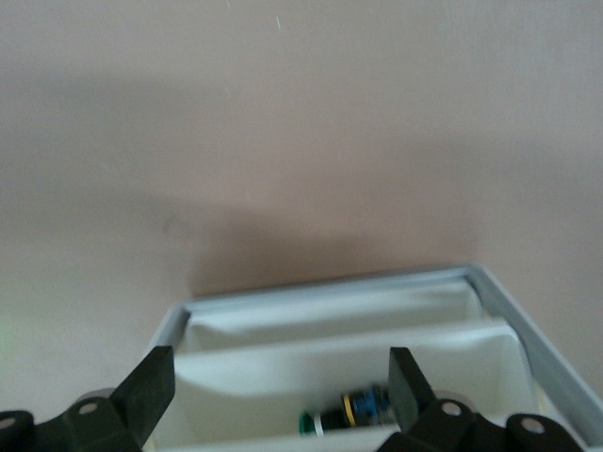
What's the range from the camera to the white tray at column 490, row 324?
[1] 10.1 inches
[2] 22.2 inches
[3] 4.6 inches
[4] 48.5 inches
1
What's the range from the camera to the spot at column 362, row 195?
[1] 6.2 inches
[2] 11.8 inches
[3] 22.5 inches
2
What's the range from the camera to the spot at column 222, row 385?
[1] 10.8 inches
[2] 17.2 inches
1
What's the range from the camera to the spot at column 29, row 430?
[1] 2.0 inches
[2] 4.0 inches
2
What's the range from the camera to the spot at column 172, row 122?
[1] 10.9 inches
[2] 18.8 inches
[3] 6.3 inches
1
